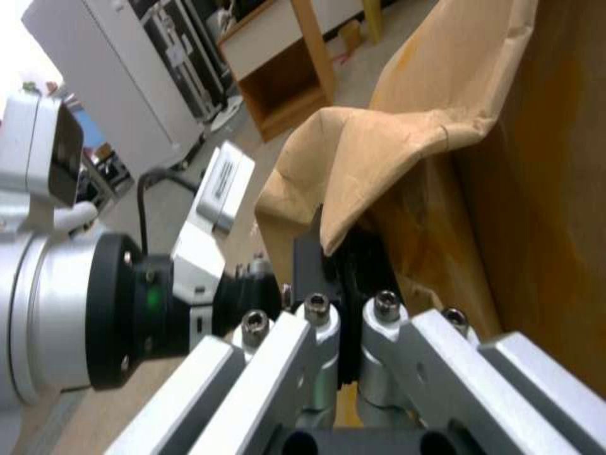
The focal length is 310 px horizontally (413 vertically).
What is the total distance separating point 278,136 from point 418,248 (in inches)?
60.28

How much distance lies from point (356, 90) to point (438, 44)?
141.1 centimetres

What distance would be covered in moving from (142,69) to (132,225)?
738 mm

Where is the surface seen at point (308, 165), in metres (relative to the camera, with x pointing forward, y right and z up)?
(0.128, 0.002, 0.019)

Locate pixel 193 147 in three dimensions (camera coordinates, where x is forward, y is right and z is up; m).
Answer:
(2.218, -0.798, 0.427)

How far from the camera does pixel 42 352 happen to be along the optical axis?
0.15m

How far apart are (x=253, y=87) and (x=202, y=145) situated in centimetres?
83.2

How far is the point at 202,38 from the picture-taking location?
8.267ft

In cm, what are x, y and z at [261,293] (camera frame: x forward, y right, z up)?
(17.7, -2.5, -2.9)

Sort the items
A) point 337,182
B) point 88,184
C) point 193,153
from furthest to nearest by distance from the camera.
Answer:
point 88,184
point 193,153
point 337,182

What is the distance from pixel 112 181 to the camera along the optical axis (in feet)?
9.41

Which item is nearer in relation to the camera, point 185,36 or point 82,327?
point 82,327

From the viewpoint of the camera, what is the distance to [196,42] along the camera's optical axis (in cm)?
244.3

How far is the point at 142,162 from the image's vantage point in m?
2.16

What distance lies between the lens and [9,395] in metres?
0.15

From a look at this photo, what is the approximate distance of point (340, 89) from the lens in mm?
1554

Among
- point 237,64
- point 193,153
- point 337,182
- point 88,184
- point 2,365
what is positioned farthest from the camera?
point 88,184

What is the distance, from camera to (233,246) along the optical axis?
1.16 meters

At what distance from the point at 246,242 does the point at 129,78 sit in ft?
4.37

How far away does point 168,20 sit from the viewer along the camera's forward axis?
2241mm

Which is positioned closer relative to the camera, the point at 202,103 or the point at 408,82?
the point at 408,82

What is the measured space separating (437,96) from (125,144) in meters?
2.40
